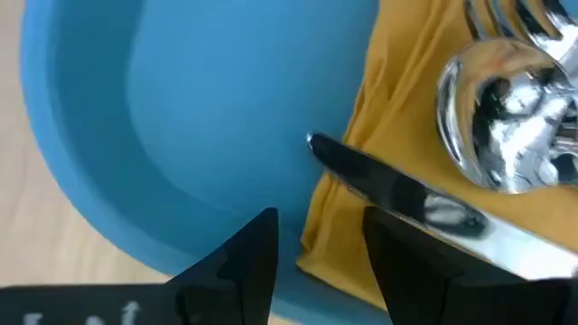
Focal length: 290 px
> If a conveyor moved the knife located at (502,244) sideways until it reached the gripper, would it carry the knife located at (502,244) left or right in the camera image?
Left.
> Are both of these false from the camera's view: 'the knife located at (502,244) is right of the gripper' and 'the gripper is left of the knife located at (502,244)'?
No.
